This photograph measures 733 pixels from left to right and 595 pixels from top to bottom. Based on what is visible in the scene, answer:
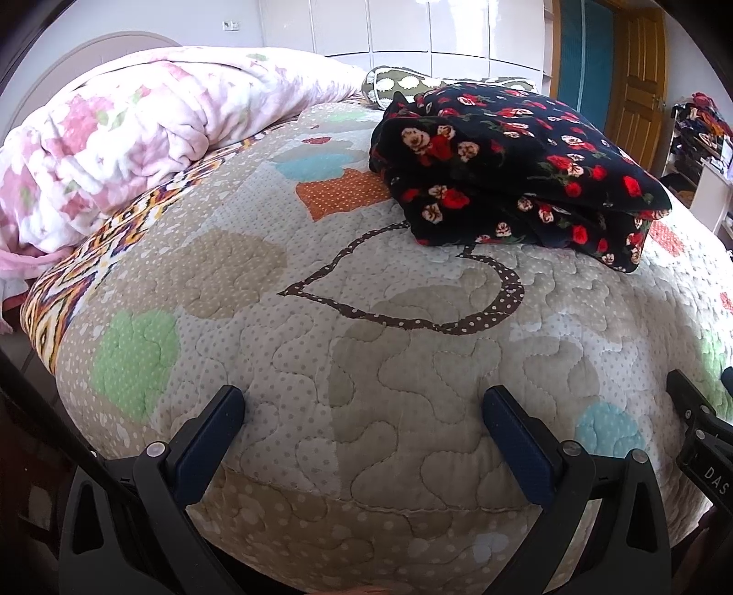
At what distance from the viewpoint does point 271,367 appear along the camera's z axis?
12.1 cm

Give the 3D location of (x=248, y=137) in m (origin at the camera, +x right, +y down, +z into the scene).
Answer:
(-0.262, -0.385, 0.519)

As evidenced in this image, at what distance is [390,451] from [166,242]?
0.841 feet

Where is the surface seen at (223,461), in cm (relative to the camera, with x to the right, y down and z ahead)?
(-5.8, 6.4, 9.4)

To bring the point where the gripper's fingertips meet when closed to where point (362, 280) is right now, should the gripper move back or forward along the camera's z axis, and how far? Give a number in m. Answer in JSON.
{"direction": "forward", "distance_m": 0.028}

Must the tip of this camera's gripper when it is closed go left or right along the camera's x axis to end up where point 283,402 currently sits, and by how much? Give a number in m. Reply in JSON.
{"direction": "left", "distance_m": 0.033}

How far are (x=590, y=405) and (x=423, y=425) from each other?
8.2 centimetres

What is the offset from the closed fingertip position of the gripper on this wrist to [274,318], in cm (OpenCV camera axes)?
(-4.6, -2.9, 1.1)

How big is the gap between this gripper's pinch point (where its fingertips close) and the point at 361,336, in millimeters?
21

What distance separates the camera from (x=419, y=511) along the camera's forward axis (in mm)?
81

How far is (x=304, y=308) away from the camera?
145mm

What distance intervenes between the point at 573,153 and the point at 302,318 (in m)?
0.20

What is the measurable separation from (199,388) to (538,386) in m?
0.16

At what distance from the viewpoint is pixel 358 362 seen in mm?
122

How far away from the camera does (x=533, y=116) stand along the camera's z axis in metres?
0.15

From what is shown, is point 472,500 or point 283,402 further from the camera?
point 283,402

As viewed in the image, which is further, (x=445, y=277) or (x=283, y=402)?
(x=445, y=277)

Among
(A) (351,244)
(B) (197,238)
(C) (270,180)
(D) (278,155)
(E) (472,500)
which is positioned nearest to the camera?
(E) (472,500)

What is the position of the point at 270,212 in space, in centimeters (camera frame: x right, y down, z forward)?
(-8.0, -8.2, 22.5)

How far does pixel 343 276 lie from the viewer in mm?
161

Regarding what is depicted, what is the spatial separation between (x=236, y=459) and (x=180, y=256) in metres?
0.17

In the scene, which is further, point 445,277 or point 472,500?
point 445,277

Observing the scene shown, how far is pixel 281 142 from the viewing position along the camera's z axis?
0.39 m

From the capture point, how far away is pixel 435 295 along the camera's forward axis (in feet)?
0.48

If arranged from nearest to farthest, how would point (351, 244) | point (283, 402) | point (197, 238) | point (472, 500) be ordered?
point (472, 500) → point (283, 402) → point (351, 244) → point (197, 238)

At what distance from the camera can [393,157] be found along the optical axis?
15.0 cm

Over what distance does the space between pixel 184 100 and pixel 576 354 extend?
0.62 meters
